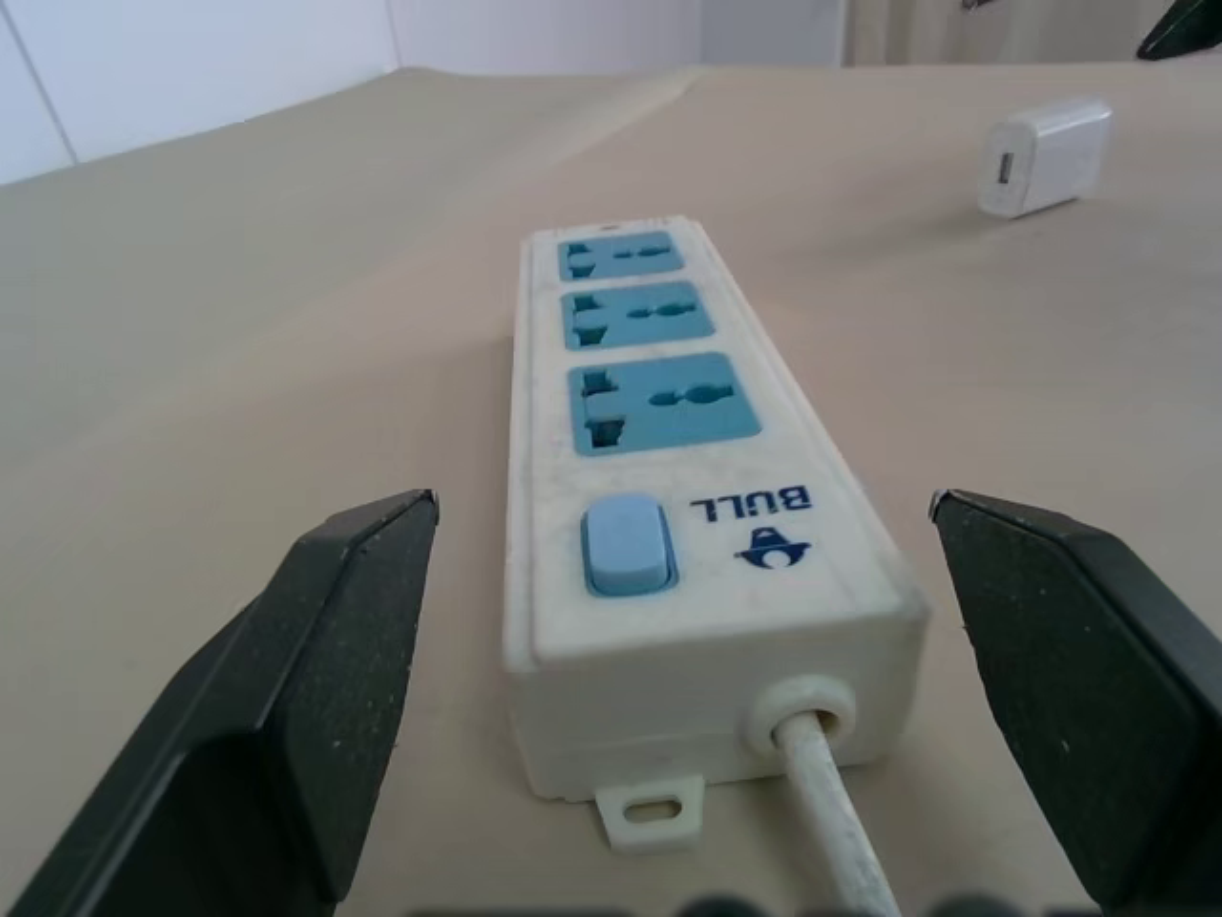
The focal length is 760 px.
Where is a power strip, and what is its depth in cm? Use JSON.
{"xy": [678, 497], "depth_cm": 10.7}
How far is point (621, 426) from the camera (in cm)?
12.8
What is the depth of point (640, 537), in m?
0.096
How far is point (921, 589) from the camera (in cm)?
8.9
